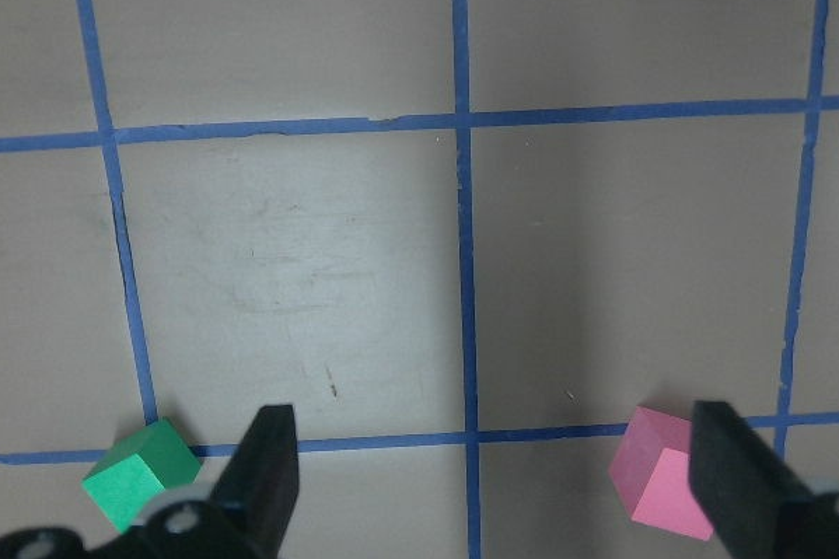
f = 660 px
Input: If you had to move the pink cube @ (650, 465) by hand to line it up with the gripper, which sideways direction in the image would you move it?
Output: left
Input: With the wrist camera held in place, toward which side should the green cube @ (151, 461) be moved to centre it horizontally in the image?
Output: right
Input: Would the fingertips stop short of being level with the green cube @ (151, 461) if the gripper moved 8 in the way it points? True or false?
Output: true
